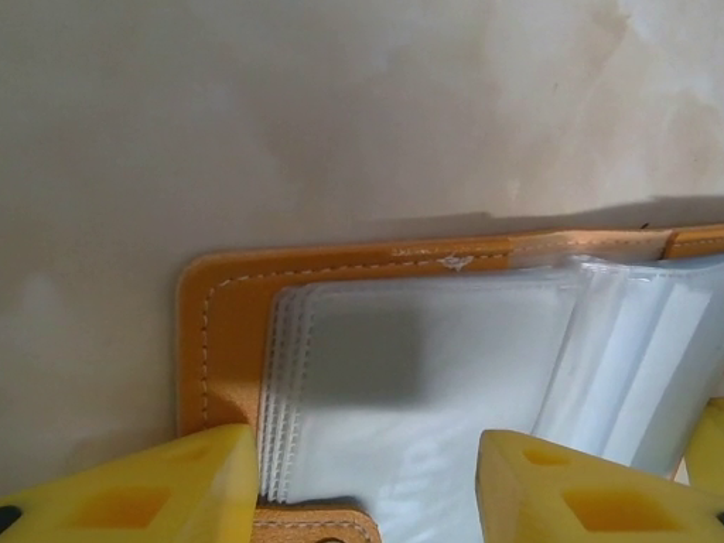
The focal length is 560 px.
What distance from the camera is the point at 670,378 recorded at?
0.452 feet

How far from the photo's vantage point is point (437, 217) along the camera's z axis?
0.10m

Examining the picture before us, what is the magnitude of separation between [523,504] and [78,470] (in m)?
0.07

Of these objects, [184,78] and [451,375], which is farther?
[451,375]

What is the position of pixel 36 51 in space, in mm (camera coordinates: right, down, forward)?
(-36, -24, 60)

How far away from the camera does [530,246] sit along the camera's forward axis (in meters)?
0.11

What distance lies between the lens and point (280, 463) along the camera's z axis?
0.323 feet

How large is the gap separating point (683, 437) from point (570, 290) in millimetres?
85

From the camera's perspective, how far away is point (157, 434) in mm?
90

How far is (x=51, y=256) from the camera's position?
2.79 inches

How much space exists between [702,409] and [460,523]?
83 millimetres

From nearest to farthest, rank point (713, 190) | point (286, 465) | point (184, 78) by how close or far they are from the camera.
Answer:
point (184, 78) → point (286, 465) → point (713, 190)

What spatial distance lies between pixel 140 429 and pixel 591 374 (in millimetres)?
92

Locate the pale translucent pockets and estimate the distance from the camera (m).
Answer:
(413, 374), 0.100 m

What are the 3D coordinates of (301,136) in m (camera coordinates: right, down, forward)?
(-0.009, -0.019, 0.079)

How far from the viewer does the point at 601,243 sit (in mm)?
115

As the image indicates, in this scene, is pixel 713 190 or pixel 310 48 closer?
pixel 310 48

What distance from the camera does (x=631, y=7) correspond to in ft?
0.31
